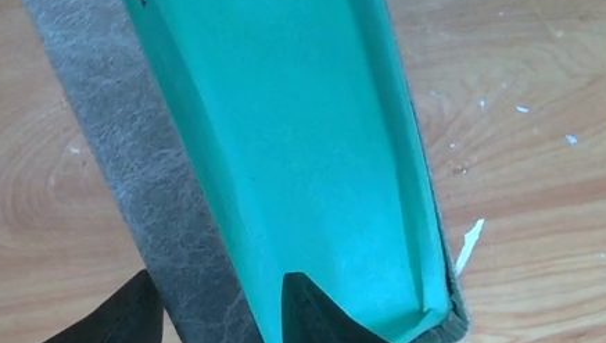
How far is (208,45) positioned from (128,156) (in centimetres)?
8.5

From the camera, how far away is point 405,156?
8.09 inches

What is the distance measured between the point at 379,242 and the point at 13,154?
5.06 inches

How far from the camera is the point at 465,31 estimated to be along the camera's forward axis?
199 mm

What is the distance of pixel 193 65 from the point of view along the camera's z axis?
0.613ft

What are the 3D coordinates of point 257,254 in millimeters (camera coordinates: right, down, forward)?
(-16, 29, 207)

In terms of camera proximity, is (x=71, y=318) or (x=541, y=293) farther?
(x=541, y=293)

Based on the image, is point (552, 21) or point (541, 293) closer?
point (552, 21)

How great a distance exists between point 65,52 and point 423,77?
127mm

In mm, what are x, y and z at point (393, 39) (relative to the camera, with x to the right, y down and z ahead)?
(27, -41, 194)

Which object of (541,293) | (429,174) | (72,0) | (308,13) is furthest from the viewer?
(541,293)

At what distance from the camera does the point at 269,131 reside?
0.197m

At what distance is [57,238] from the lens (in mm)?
198

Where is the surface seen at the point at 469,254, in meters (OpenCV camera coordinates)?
(0.059, 0.030, 0.222)

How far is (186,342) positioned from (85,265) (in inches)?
3.73

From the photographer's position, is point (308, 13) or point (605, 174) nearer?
point (308, 13)

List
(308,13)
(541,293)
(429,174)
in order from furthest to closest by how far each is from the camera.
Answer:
(541,293) → (429,174) → (308,13)

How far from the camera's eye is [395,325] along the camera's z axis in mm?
223

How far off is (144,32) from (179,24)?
0.070 meters

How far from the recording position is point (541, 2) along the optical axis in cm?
20.0

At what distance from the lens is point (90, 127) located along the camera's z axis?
0.107 metres

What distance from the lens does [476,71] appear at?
203 millimetres

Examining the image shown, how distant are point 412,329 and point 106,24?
0.535 feet
